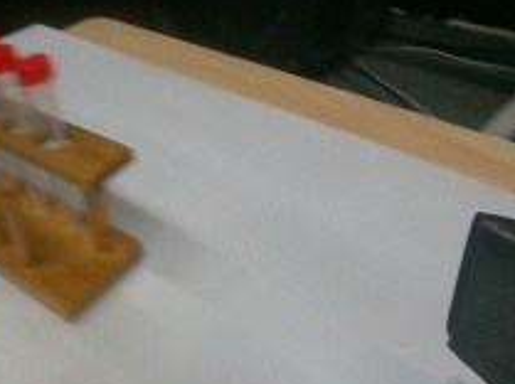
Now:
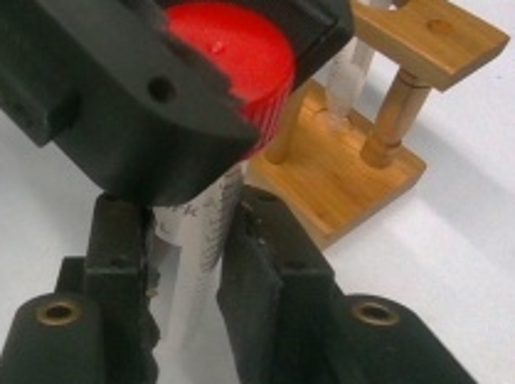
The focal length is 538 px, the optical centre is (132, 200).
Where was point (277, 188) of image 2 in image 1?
[29, 284]
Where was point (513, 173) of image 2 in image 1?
[214, 234]
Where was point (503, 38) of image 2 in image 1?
[125, 150]
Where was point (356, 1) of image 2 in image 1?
[40, 147]
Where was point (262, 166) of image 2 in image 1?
[18, 271]
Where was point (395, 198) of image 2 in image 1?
[125, 271]
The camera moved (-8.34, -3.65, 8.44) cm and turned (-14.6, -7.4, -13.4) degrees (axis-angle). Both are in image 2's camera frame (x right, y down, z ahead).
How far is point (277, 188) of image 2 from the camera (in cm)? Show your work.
In image 1: (29, 284)
Lens distortion: small
Corrected for the turn = (29, 284) rotated by (14.6, 7.4, 13.4) degrees = (99, 129)
Parallax in x = 99 - 277 = -178 px
Pixels from centre = 99 - 132 = -33 px
Depth = (focal length * move right - pixels from centre * move ahead) / parallax = (538 * (-8.34) - (-33) * 8.44) / (-178) = (-4486.92 - (-278.52)) / (-178) = -4208.4 / (-178) = 23.6 cm
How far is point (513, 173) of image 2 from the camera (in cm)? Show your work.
In image 1: (214, 234)
Lens distortion: small
Corrected for the turn = (214, 234) rotated by (14.6, 7.4, 13.4) degrees = (294, 123)
Parallax in x = 294 - 513 = -219 px
Pixels from centre = 294 - 132 = 162 px
Depth = (focal length * move right - pixels from centre * move ahead) / parallax = (538 * (-8.34) - 162 * 8.44) / (-219) = (-4486.92 - 1367.28) / (-219) = -5854.2 / (-219) = 26.7 cm
